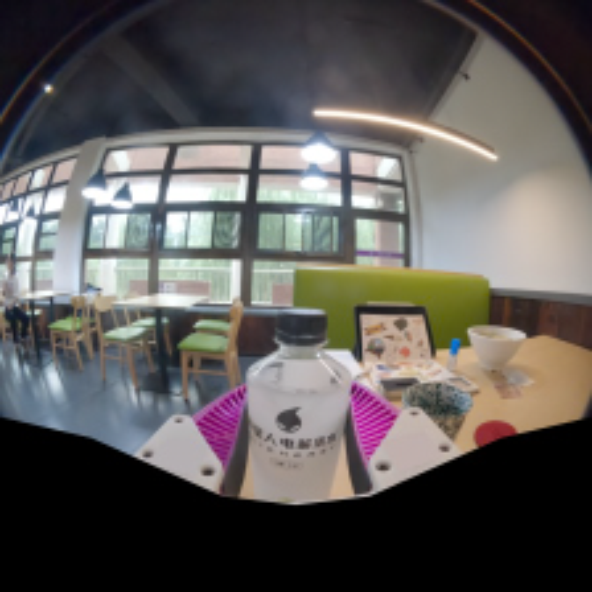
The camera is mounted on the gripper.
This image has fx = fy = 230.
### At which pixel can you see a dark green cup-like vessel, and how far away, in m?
<437, 403>, 0.2m

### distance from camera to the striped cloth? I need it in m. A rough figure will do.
The camera can't see the striped cloth from here.

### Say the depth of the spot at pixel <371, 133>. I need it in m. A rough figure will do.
2.7m.

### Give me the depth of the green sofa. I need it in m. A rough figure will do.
1.2m.

